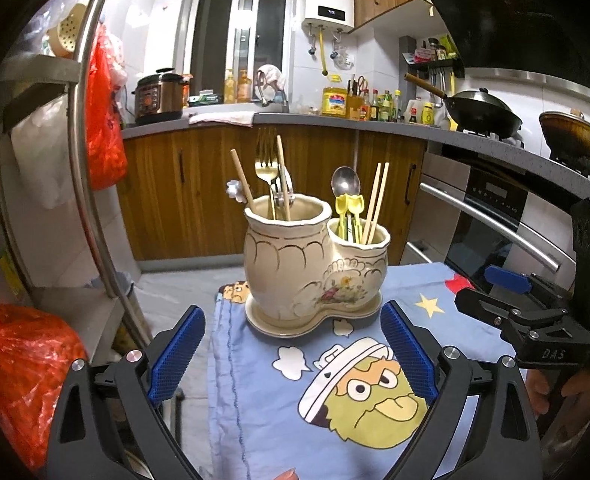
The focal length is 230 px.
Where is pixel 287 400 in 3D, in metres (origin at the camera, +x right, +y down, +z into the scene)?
(-0.007, 0.158, 0.188)

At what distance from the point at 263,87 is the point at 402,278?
1.254 m

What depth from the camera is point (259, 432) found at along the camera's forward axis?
0.153 m

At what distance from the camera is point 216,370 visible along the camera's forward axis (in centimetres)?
20.9

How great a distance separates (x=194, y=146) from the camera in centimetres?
88.7

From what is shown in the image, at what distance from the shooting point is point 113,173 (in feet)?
2.074

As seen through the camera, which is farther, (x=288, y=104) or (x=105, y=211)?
(x=288, y=104)

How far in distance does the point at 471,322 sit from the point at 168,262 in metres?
1.299

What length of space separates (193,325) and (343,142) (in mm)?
1117

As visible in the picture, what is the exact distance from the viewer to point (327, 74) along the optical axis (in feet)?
4.266

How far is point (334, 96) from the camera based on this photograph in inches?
48.82

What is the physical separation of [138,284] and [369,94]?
1.750 metres

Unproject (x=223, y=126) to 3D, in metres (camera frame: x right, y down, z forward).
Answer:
(-0.309, -0.492, 0.880)

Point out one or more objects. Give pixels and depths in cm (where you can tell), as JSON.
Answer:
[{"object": "blue cartoon cloth", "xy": [312, 427], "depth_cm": 16.2}, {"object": "cluttered counter", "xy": [331, 119], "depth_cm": 95.7}, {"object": "gold fork", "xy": [265, 164], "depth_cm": 25.5}, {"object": "cream ceramic double-pot utensil holder", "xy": [312, 273], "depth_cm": 21.4}, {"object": "red plastic bag", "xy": [27, 370]}, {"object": "steel spoon", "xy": [346, 181], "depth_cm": 29.2}]

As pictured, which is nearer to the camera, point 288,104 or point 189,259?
point 189,259

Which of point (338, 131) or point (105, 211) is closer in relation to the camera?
point (105, 211)

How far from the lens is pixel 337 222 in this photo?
0.290m

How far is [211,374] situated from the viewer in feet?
0.680
